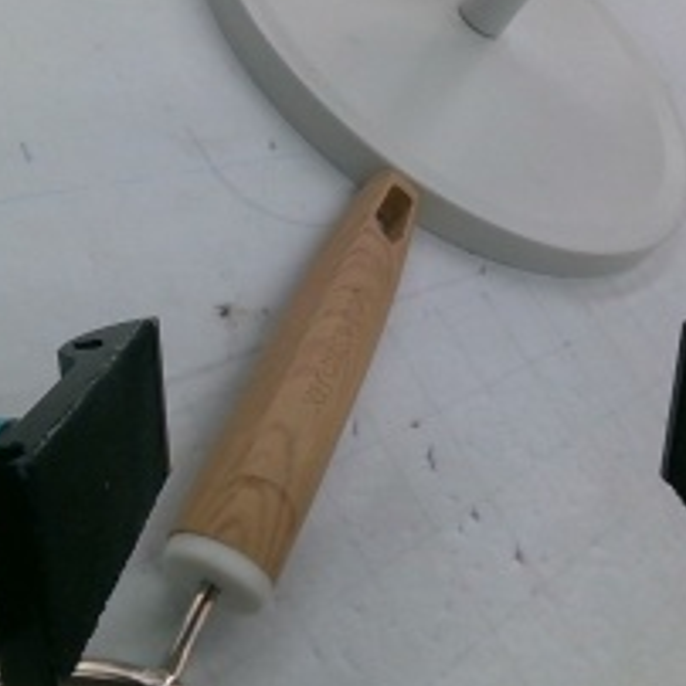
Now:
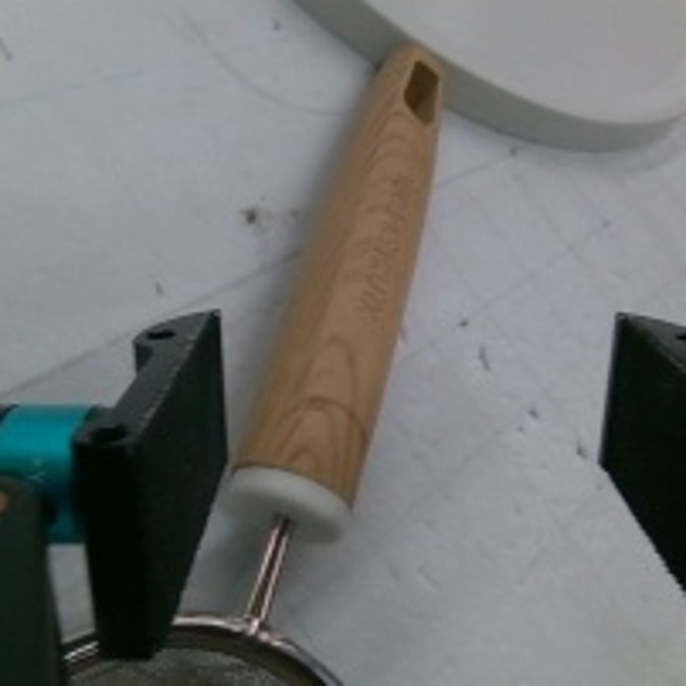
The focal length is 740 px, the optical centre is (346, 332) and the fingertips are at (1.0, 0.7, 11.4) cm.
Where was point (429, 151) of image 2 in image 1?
[395, 265]
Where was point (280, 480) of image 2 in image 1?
[208, 548]
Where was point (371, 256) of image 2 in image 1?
[323, 354]
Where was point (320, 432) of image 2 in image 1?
[252, 508]
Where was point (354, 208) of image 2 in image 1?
[314, 311]
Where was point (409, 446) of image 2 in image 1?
[346, 533]
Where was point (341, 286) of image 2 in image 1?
[289, 379]
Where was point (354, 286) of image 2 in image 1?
[302, 380]
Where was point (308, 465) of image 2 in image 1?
[236, 537]
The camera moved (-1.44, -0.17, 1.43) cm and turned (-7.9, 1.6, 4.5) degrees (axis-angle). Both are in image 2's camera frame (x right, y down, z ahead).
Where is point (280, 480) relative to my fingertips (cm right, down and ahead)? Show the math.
In image 1: (208, 548)
Lens distortion: small
Corrected for the turn = (208, 548) rotated by (7.9, -1.6, -4.5) degrees = (204, 452)
Shift in x = 204 - 280 = -76 px
Pixels from centre = 204 - 346 = -142 px
Depth = (focal length * move right - pixels from centre * move ahead) / shift = (740 * (-1.44) - (-142) * 1.43) / (-76) = (-1065.6 - (-203.06)) / (-76) = -862.54 / (-76) = 11.3 cm
Right of the camera = (x - centre x) * depth / focal length = (280 - 346) * 11.3 / 740 = -1.0 cm
Down from the camera = (y - centre y) * depth / focal length = (480 - 332) * 11.3 / 740 = 2.3 cm
From the fingertips = (right, down, depth) - fingertips = (-1.0, 2.3, 11.3) - (1.0, 0.7, 11.4) = (-2.0, 1.6, -0.1) cm
Would closing now pinch that exact spot? maybe
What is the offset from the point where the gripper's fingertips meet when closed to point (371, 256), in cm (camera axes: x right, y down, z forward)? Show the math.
In image 1: (323, 354)
Lens distortion: small
Corrected for the turn = (323, 354) rotated by (7.9, -1.6, -4.5) degrees = (300, 254)
Shift in x = 300 - 371 = -71 px
Pixels from centre = 300 - 346 = -46 px
Depth = (focal length * move right - pixels from centre * move ahead) / shift = (740 * (-1.44) - (-46) * 1.43) / (-71) = (-1065.6 - (-65.78)) / (-71) = -999.82 / (-71) = 14.1 cm
Right of the camera = (x - centre x) * depth / focal length = (371 - 346) * 14.1 / 740 = 0.5 cm
Down from the camera = (y - centre y) * depth / focal length = (256 - 332) * 14.1 / 740 = -1.4 cm
From the fingertips = (right, down, depth) - fingertips = (0.5, -1.4, 14.1) - (1.0, 0.7, 11.4) = (-0.5, -2.1, 2.7) cm
Would closing now pinch that exact spot? no
